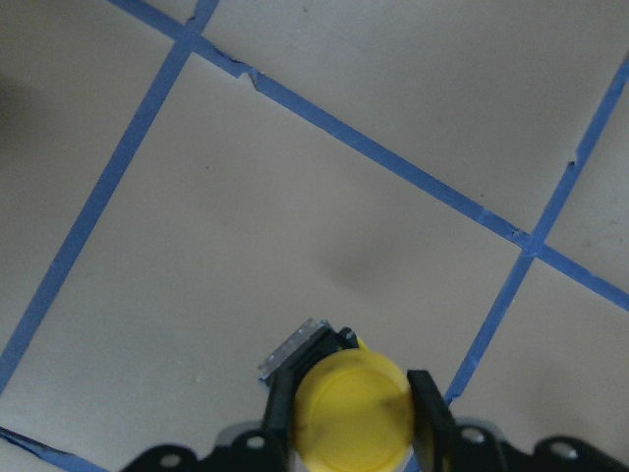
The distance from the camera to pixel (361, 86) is 0.269 m.
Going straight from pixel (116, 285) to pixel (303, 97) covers 0.150 m.
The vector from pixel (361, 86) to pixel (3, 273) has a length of 0.226 m.
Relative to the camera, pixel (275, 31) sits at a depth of 0.261 m.
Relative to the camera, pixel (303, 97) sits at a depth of 0.265 m.
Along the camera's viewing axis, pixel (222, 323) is 0.265 m out.
